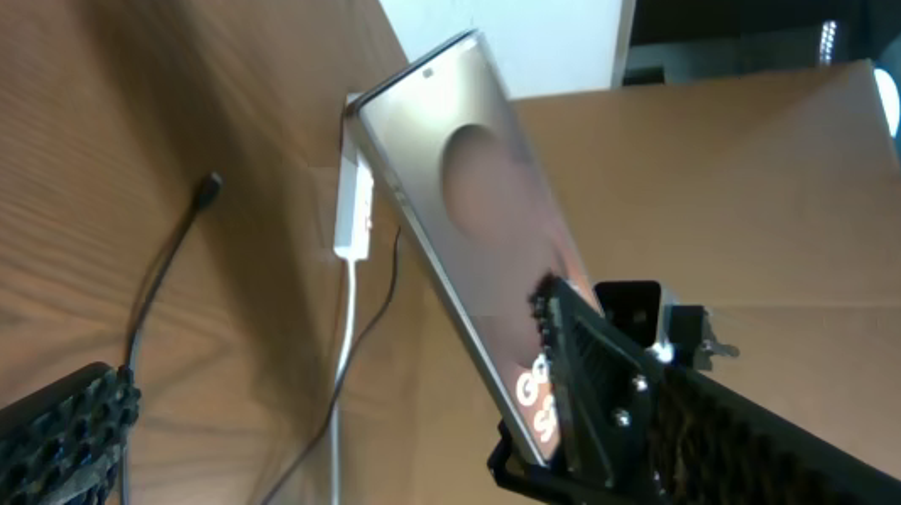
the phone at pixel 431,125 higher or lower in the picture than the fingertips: higher
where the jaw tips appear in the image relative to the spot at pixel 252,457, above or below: above
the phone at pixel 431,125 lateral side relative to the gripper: right
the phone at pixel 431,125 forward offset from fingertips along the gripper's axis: 0.124m
